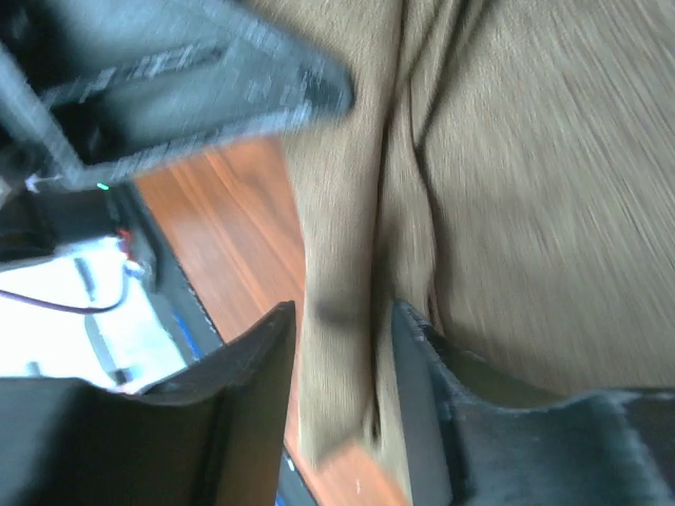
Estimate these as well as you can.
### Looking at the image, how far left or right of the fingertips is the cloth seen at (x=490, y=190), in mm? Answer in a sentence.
Compared with the fingertips, the cloth seen at (x=490, y=190) sits off to the side by 42 mm to the right.

